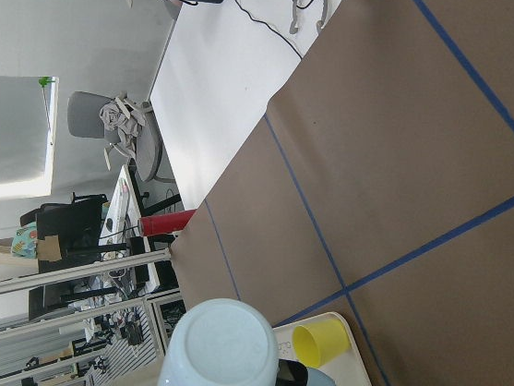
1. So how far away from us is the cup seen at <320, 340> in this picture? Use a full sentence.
In camera coordinates, the cup seen at <320, 340> has a depth of 0.716 m.
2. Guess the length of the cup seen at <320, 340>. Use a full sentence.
A ruler laid along the cup seen at <320, 340> would read about 0.099 m.
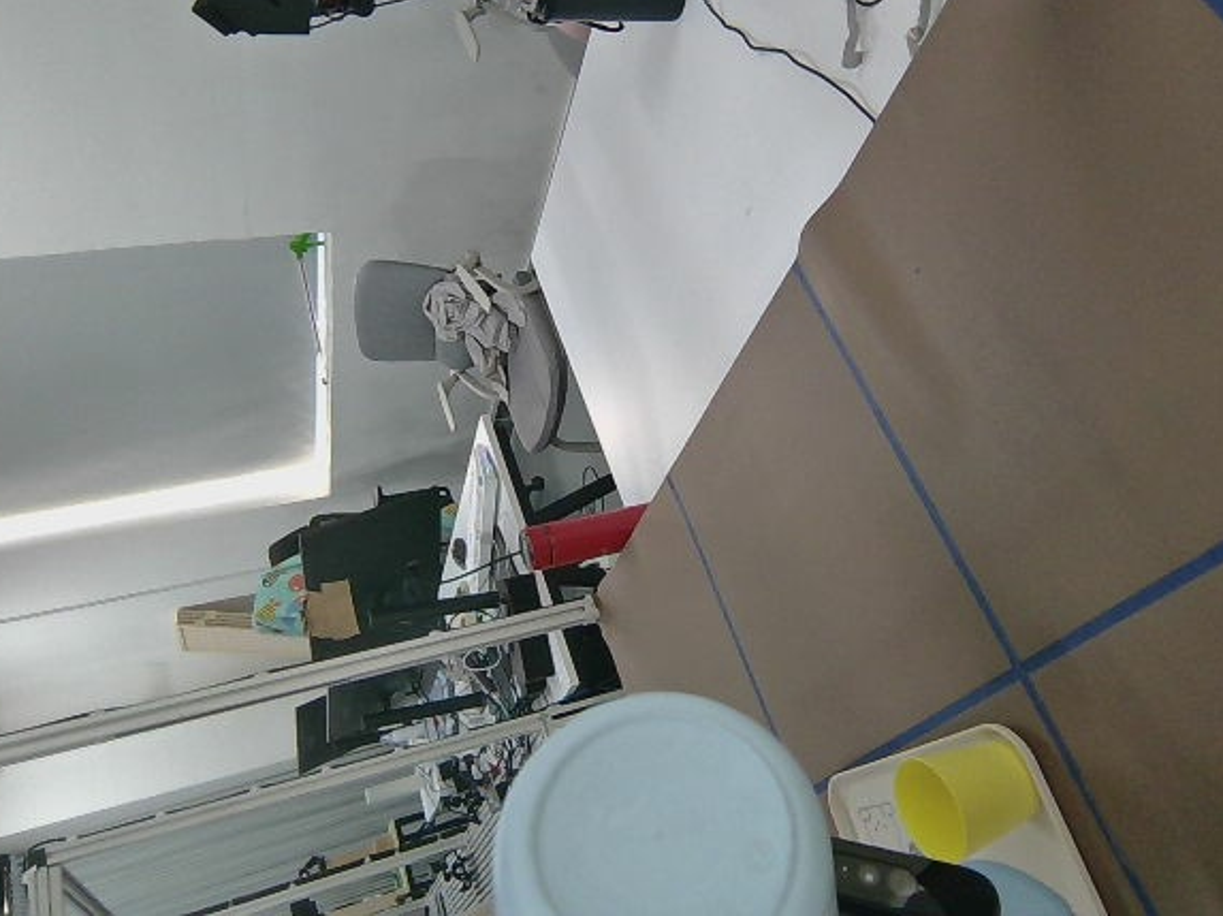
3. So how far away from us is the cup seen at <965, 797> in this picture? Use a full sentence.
In camera coordinates, the cup seen at <965, 797> has a depth of 0.682 m.
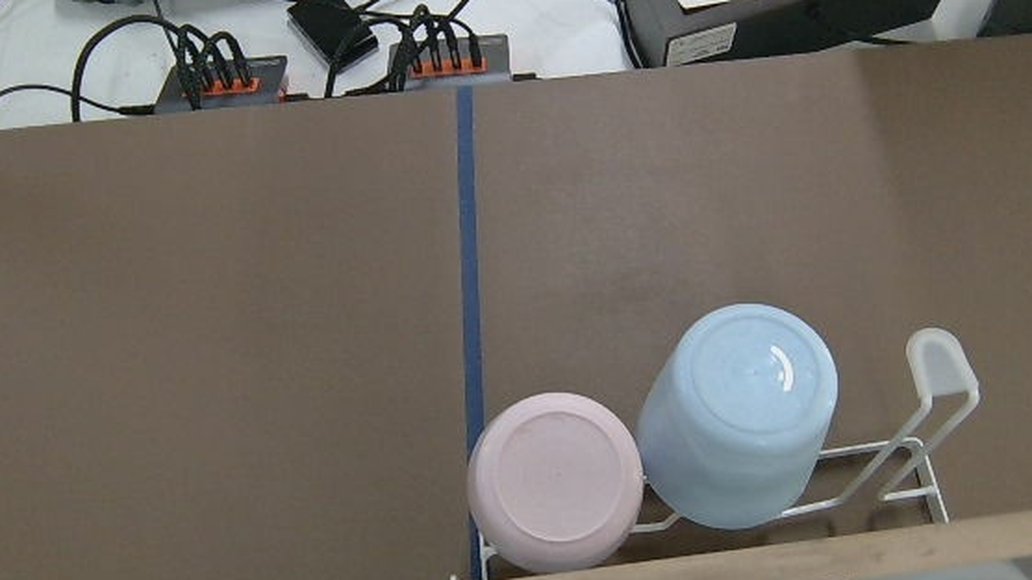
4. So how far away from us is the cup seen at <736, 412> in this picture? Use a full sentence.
In camera coordinates, the cup seen at <736, 412> has a depth of 0.295 m.
